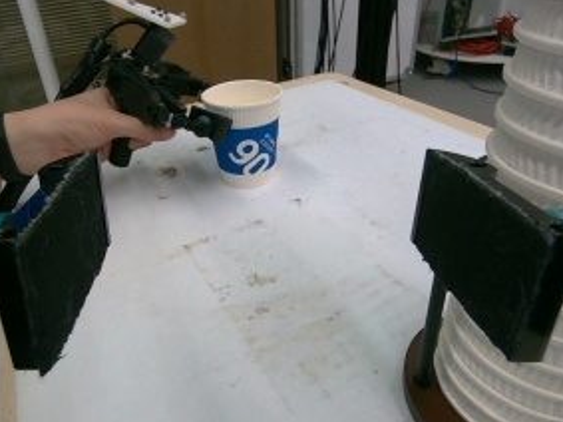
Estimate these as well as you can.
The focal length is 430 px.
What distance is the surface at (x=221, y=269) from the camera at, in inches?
I'd estimate 13.4 in.
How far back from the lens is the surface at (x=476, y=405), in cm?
About 21.4 cm.
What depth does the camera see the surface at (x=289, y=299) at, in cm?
The depth is 31.2 cm.
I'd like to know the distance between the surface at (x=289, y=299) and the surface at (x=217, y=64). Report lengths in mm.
Somewhere around 1847 mm.
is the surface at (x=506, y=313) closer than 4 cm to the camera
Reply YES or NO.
NO
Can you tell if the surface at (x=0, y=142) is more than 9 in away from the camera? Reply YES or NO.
YES
